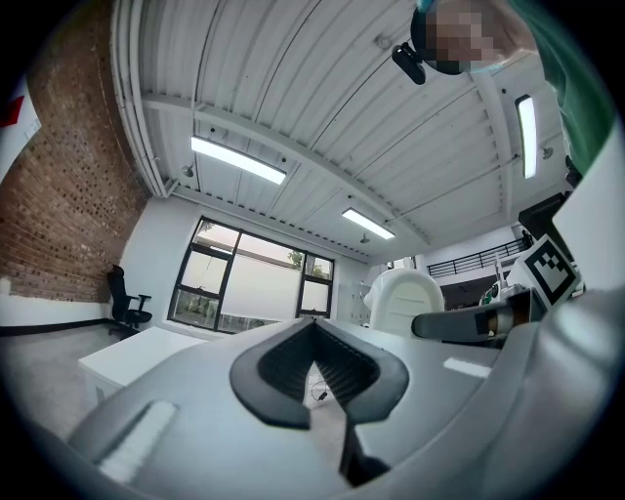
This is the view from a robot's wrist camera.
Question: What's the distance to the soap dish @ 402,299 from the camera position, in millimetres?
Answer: 154

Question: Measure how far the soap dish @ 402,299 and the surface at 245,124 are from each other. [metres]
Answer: 1.913

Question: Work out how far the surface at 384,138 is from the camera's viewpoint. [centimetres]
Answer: 131.4

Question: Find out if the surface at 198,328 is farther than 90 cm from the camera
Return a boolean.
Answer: true

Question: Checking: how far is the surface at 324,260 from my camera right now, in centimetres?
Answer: 410.1

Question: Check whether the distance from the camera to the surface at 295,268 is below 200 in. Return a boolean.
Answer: true

